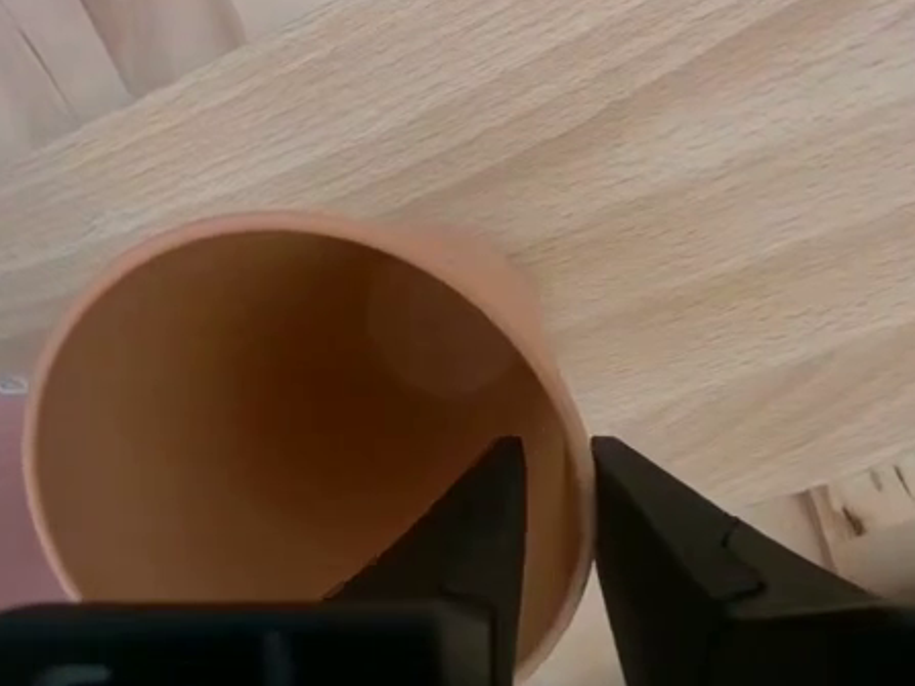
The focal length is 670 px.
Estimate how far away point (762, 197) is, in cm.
19.7
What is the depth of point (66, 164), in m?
0.211
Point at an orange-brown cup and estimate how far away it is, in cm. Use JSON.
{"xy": [295, 361], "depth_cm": 16.9}
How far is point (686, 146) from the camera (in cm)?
19.5
